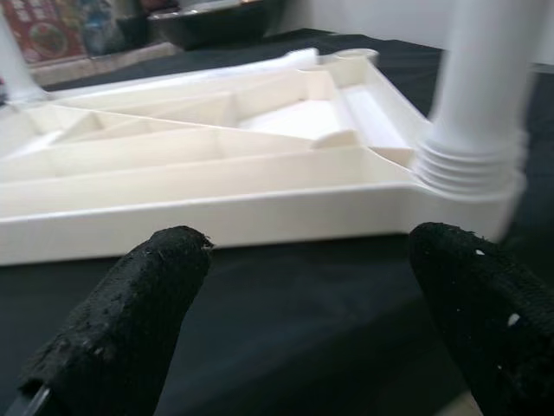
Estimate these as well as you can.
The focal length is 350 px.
What distance separates pixel (104, 113) from the camera? Measure in cm. It's about 30.8 centimeters away.
Give me the range from the camera to pixel (421, 233). Measure in cm. Around 9.6 centimeters.
Next: the threaded collar at (467, 169) or pixel (230, 187), which is closer to the camera? The threaded collar at (467, 169) is in front.
quick check: pixel (240, 335) or pixel (479, 146) closer to cam? It looks like pixel (479, 146) is nearer.
